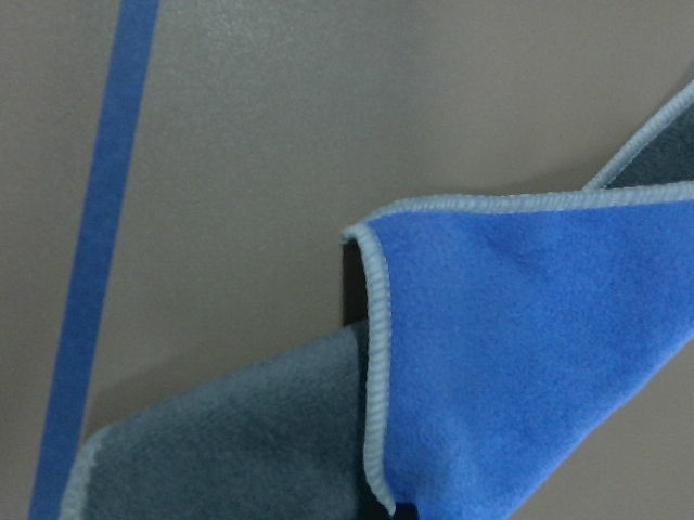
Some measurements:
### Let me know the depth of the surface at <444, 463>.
approximately 147 millimeters

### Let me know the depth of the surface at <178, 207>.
approximately 151 millimeters

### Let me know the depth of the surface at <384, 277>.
approximately 147 millimeters

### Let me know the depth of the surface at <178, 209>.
approximately 151 millimeters

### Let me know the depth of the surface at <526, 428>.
approximately 158 millimeters

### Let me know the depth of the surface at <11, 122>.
approximately 137 millimeters

